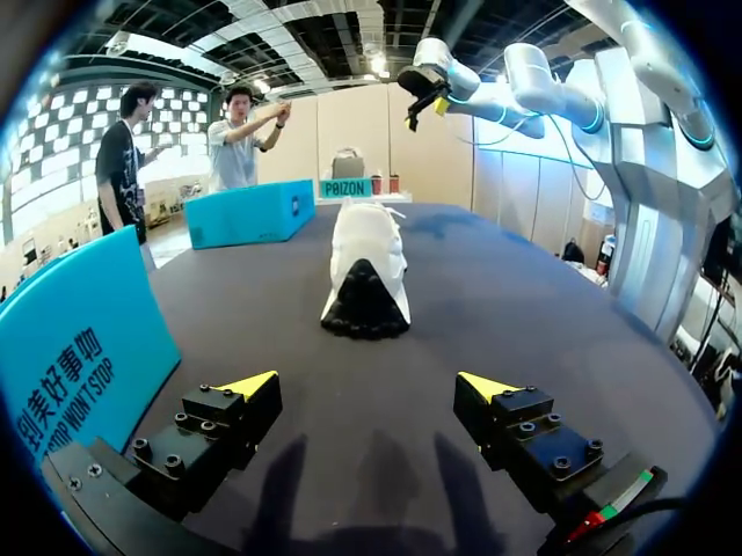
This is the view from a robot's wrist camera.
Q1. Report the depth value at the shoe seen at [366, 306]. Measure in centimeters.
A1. 21.9 centimeters or so.

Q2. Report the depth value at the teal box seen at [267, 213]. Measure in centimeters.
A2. 52.8 centimeters or so.

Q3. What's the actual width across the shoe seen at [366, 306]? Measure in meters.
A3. Around 0.067 meters, I'd say.

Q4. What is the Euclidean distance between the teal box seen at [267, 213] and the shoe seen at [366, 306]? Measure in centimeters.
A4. About 43.2 centimeters.

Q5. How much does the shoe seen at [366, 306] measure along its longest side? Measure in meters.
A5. 0.127 meters end to end.

